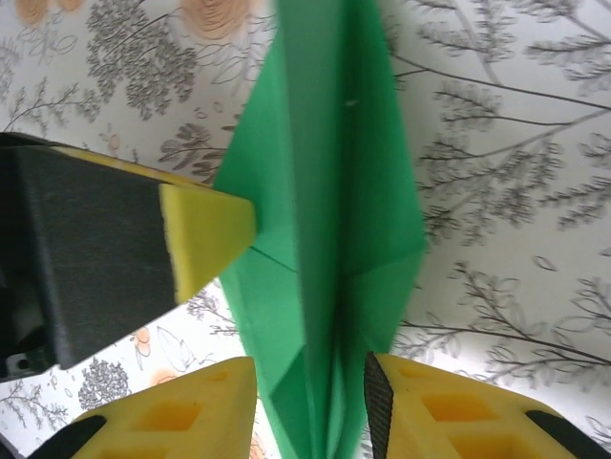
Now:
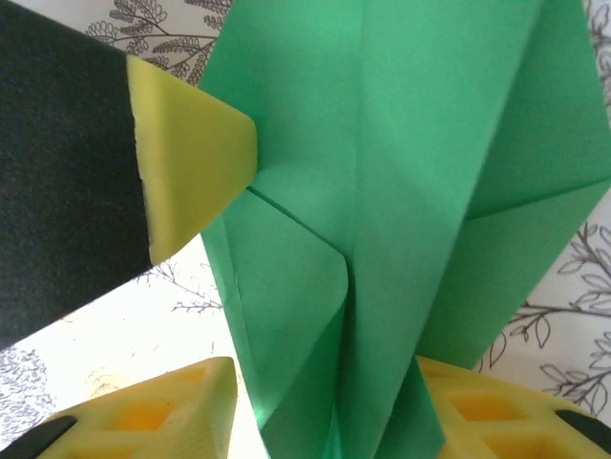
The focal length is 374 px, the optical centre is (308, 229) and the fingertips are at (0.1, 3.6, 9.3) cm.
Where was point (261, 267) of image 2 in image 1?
[264, 303]
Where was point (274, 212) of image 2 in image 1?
[269, 262]
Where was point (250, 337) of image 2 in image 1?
[259, 354]
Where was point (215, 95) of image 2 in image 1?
[223, 190]
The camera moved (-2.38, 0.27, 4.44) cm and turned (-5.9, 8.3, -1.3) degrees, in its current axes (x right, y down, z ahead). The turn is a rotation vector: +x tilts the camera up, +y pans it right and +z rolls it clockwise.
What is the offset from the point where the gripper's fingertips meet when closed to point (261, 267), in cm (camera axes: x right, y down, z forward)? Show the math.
Same point in image 1: (264, 303)
Lens distortion: small
With the camera's turn undone = (264, 303) rotated by (5.9, -8.3, 1.3) degrees = (208, 263)
Disparity in x = 208 - 261 = -53 px
Pixels from centre = 208 - 308 = -100 px
Depth = (focal length × move right - pixels from centre × move ahead) / disparity = (374 × (-2.38) - (-100) × 4.44) / (-53) = (-890.12 - (-444)) / (-53) = -446.12 / (-53) = 8.4 cm
Right of the camera = (x - centre x) × depth / focal length = (261 - 308) × 8.4 / 374 = -1.1 cm
Down from the camera = (y - centre y) × depth / focal length = (267 - 229) × 8.4 / 374 = 0.9 cm
From the fingertips = (right, down, depth) - fingertips = (-1.1, 0.9, 8.4) - (0.1, 3.6, 9.3) = (-1.2, -2.7, -0.9) cm
Between the fingers? no
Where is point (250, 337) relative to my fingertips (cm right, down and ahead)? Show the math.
Same point in image 1: (259, 354)
Lens distortion: small
With the camera's turn undone = (259, 354) rotated by (5.9, -8.3, 1.3) degrees = (202, 314)
Disparity in x = 202 - 250 = -48 px
Pixels from centre = 202 - 308 = -106 px
Depth = (focal length × move right - pixels from centre × move ahead) / disparity = (374 × (-2.38) - (-106) × 4.44) / (-48) = (-890.12 - (-470.64)) / (-48) = -419.48 / (-48) = 8.7 cm
Right of the camera = (x - centre x) × depth / focal length = (250 - 308) × 8.7 / 374 = -1.3 cm
Down from the camera = (y - centre y) × depth / focal length = (337 - 229) × 8.7 / 374 = 2.5 cm
From the fingertips = (right, down, depth) - fingertips = (-1.3, 2.5, 8.7) - (0.1, 3.6, 9.3) = (-1.4, -1.1, -0.6) cm
Between the fingers? maybe
